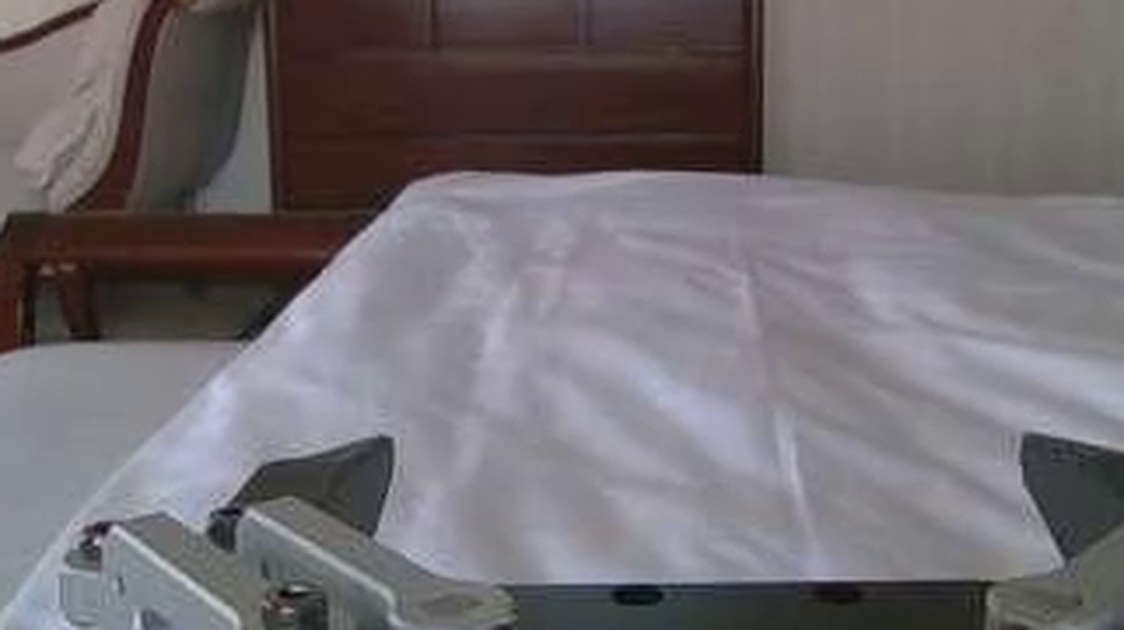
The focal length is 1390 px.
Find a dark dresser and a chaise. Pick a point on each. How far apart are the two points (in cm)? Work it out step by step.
Dark dresser: pixel (414, 61), depth: about 313.6 cm
Chaise: pixel (106, 110), depth: about 292.2 cm
Gap across the image: about 63.1 cm
Depth gap = 313.6 - 292.2 = 21.4 cm
Distance = sqrt(gap across the image^2 + depth gap^2) = sqrt(63.1^2 + 21.4^2) = 66.6 cm
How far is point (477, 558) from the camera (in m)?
0.688
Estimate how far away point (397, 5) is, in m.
3.120
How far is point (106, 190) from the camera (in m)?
2.945
